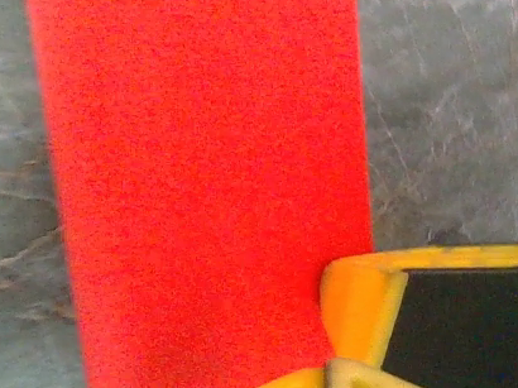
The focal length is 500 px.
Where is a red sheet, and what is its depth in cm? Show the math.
Location: (198, 62)
Endpoints: (56, 180), (363, 131)
Size in pixels = sqrt((363 - 56)^2 + (180 - 131)^2) = 311 px
Physical size ≈ 8.5 cm
Depth = focal length * physical size / size in pixels = 500 * 8.5 / 311 = 13.7 cm
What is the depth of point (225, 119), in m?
0.13
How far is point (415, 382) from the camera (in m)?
0.12
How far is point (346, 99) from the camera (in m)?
0.15
